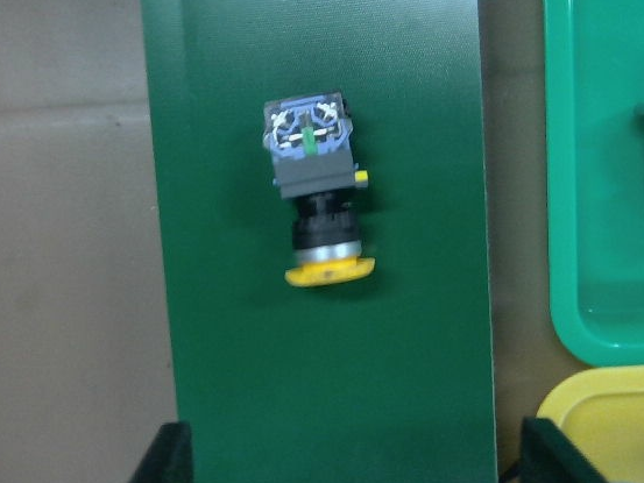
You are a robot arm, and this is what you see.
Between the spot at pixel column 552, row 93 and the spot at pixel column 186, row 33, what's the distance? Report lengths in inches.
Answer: 7.2
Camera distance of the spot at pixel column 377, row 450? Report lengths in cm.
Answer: 25.4
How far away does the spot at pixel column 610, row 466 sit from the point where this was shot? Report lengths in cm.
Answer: 32.0
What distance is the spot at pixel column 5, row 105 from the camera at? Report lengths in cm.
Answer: 31.8
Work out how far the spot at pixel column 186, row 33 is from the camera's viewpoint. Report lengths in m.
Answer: 0.236
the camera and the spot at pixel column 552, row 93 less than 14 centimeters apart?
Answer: no
